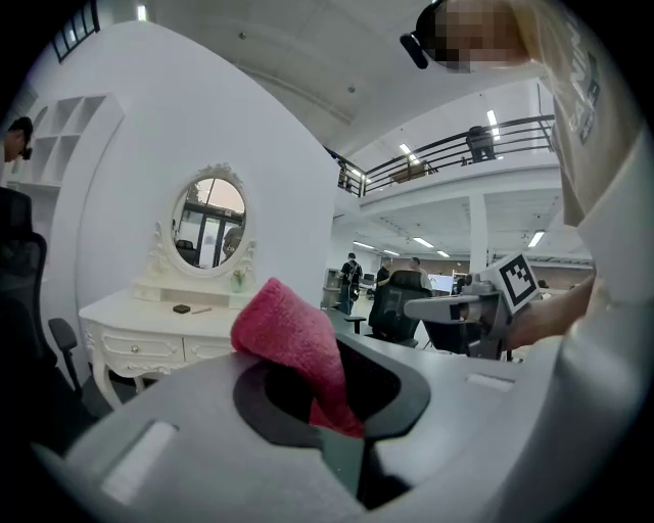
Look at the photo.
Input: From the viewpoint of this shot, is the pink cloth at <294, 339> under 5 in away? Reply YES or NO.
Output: YES
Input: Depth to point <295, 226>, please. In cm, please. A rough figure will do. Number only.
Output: 118
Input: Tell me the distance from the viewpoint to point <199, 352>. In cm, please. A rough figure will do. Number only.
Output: 47
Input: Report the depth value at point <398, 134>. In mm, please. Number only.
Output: 3582
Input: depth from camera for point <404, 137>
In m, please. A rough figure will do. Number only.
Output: 3.59
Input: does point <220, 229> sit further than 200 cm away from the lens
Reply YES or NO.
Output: NO
